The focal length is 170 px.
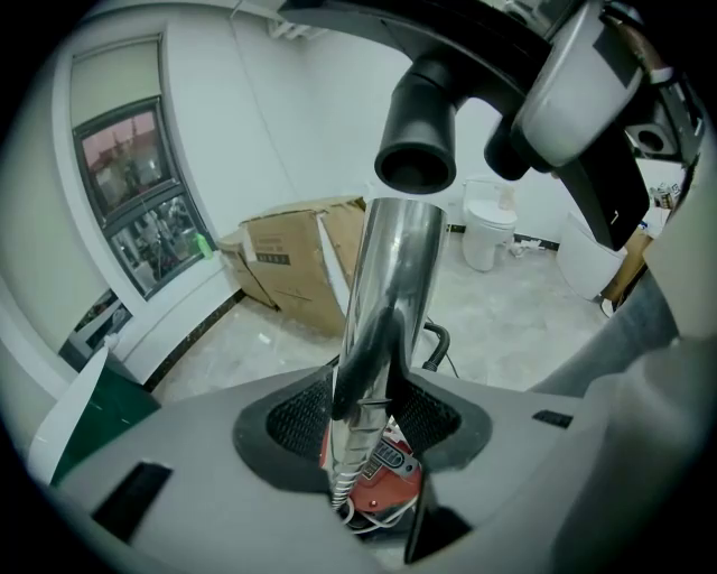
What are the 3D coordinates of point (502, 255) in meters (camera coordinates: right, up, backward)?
(1.275, 0.257, -1.275)

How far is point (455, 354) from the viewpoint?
2.393 feet

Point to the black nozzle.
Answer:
(416,158)

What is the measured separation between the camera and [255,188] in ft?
3.956

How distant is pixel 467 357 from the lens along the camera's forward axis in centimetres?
70.5

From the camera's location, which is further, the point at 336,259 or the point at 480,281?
the point at 480,281

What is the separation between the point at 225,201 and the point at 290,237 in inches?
40.58

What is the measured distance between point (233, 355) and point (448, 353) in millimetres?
1248

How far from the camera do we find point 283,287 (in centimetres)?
76.6

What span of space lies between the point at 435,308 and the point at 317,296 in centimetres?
69.5

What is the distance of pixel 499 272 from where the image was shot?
111.1 cm

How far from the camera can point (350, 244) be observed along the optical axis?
62.4 centimetres

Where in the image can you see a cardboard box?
(297, 264)

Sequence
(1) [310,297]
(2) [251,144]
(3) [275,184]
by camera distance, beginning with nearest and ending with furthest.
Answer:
(1) [310,297], (2) [251,144], (3) [275,184]

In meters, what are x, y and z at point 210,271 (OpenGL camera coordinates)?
(-1.171, 0.088, -1.048)

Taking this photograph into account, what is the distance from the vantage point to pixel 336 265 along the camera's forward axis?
0.596 m

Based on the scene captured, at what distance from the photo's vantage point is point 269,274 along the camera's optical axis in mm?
741

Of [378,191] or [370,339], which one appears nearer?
[370,339]

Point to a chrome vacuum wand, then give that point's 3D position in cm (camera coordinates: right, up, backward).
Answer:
(387, 290), at (1.2, -0.4, -7.8)

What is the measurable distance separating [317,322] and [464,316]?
82.9cm
